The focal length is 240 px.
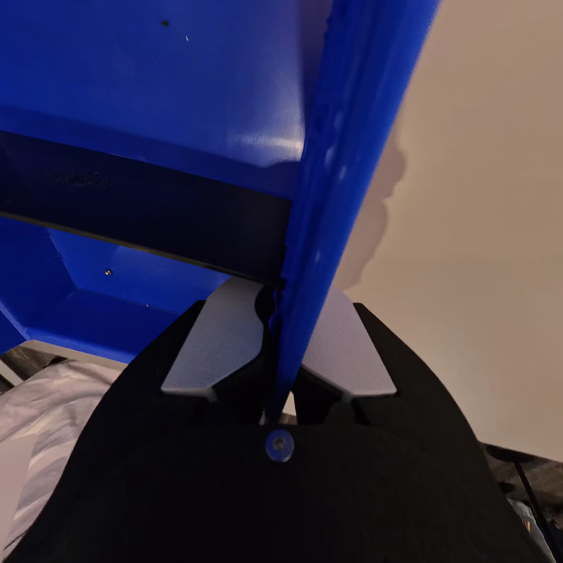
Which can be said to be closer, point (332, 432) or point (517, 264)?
point (332, 432)

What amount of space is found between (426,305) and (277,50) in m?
0.21

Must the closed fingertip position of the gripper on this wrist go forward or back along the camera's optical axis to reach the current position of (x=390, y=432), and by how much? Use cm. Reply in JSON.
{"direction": "back", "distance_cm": 8.8}

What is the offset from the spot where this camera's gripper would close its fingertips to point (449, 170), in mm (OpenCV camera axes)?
(105, -59, 4)

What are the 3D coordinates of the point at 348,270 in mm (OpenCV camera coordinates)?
(58, -10, 205)

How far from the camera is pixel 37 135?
5.03 inches

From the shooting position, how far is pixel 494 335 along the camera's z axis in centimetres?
21.1

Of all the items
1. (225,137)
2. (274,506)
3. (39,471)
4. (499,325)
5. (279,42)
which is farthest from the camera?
(39,471)

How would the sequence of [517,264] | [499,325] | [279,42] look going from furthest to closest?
[499,325] > [517,264] > [279,42]

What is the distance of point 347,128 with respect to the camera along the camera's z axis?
0.123ft

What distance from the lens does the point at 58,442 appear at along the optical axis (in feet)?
1.34

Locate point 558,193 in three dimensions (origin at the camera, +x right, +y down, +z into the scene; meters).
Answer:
(0.166, -0.053, 0.141)

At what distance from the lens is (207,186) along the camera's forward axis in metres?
0.12

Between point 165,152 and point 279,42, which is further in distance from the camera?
point 165,152

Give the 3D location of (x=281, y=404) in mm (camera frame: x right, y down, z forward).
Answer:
(0, 41, 78)

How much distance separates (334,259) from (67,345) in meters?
0.23

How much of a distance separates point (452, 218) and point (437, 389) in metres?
0.14

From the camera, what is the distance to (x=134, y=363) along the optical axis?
6.9 centimetres

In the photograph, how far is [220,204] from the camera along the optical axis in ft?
0.36

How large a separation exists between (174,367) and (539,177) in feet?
0.70

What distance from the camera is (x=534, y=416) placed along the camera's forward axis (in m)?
0.27

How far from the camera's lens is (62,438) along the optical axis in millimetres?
410

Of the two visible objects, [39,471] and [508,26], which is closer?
[508,26]

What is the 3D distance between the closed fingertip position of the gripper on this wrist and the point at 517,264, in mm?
173

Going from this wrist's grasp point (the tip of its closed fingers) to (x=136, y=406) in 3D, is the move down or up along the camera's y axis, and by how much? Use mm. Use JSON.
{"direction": "down", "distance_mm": 41}

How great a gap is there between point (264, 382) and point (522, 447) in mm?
453

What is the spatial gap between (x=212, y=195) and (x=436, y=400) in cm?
11.6
